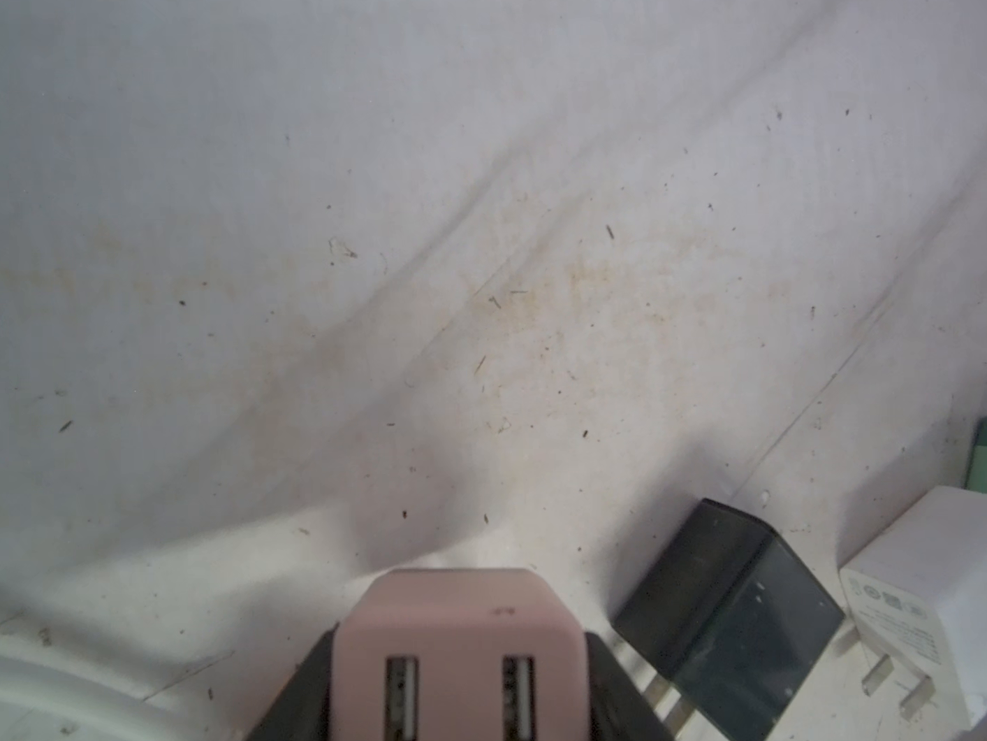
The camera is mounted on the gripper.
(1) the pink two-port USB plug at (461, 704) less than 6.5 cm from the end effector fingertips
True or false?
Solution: True
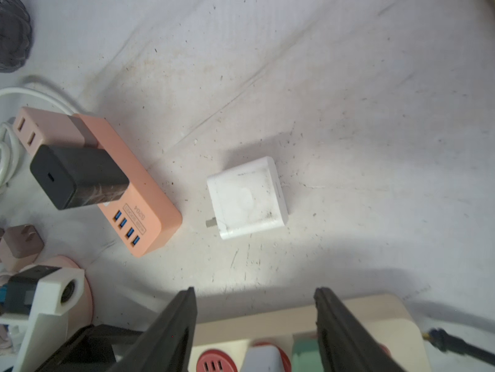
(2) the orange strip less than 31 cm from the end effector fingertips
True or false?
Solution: True
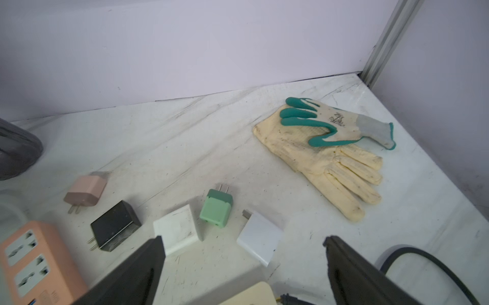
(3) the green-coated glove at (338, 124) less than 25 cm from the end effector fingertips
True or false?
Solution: False
